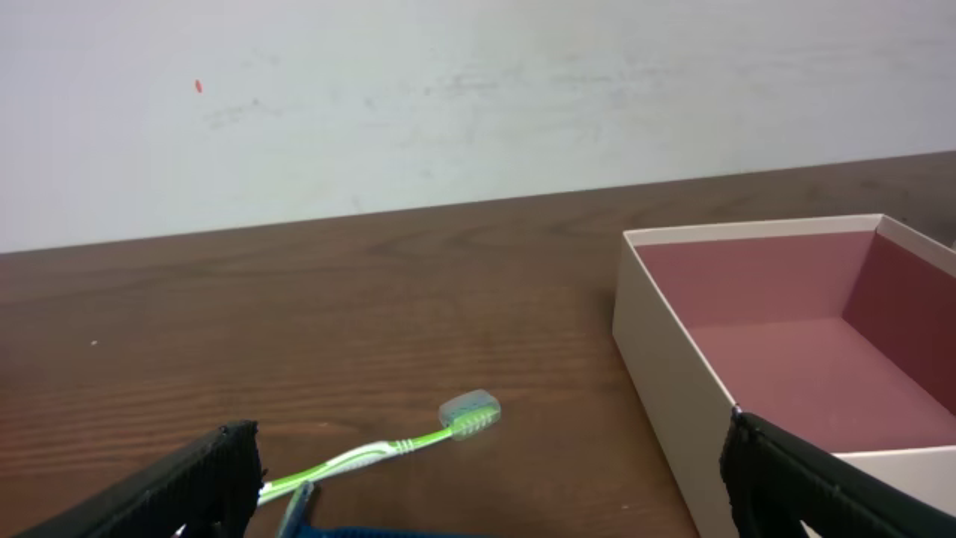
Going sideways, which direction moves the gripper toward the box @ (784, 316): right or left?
Right.

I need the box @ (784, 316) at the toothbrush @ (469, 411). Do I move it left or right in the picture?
Left.

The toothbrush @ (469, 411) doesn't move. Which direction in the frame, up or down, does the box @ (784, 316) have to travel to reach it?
Down.

